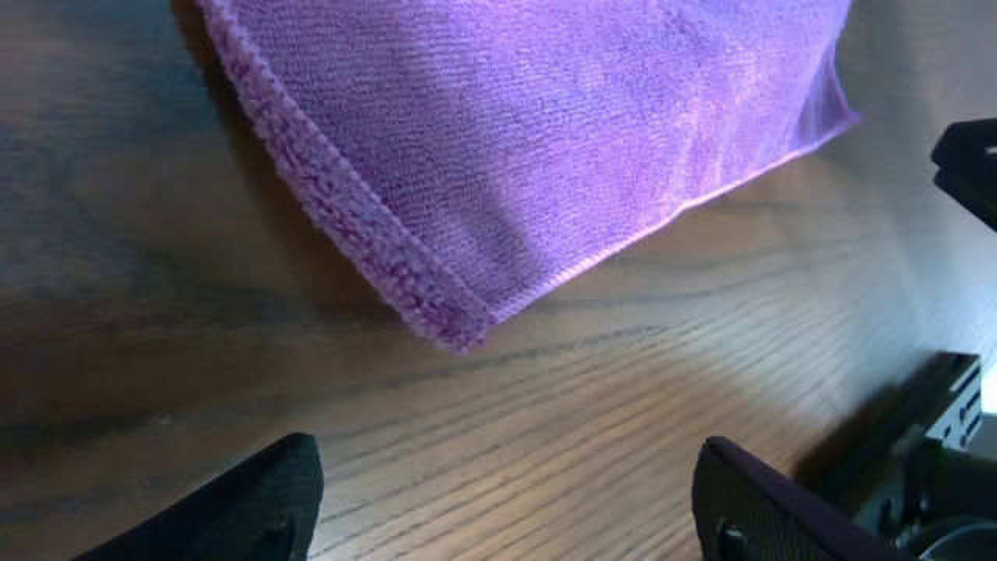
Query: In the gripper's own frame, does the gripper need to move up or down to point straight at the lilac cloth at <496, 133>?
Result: up
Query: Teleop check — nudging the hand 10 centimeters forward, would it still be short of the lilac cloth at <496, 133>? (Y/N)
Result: N
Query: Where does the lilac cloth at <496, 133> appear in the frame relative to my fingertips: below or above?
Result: above
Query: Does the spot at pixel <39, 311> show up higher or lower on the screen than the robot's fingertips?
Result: higher
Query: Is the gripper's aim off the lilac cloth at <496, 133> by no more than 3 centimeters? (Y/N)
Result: N
